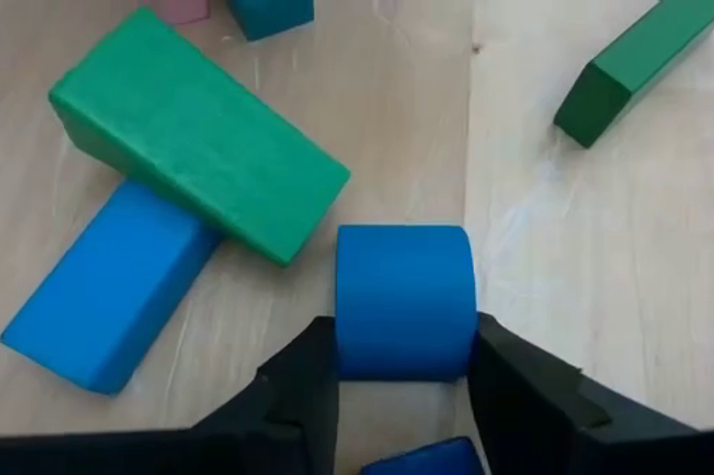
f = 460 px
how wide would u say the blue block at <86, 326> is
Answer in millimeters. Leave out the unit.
27

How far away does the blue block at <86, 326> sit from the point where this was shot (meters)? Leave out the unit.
0.098

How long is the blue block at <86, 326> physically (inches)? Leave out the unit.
1.7

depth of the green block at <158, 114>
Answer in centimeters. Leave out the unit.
9.8

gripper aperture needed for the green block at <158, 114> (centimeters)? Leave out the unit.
3.1

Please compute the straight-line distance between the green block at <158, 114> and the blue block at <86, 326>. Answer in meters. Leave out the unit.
0.048

